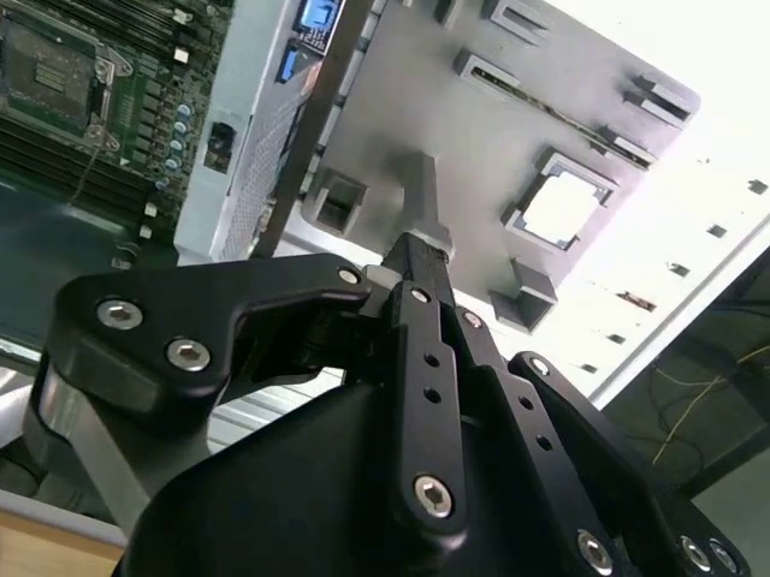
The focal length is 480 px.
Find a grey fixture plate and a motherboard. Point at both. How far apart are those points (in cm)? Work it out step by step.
Grey fixture plate: at (410, 102), depth ≈ 32.7 cm
Motherboard: at (108, 78), depth ≈ 31.5 cm
Gap in the image plane ≈ 20.3 cm
Depth gap = 32.7 - 31.5 = 1.2 cm
Distance = √(gap in the image plane² + depth gap²) = √(20.3² + 1.2²) = 20.3 cm
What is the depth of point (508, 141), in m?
0.34
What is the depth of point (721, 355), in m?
1.39
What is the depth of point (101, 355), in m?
0.07
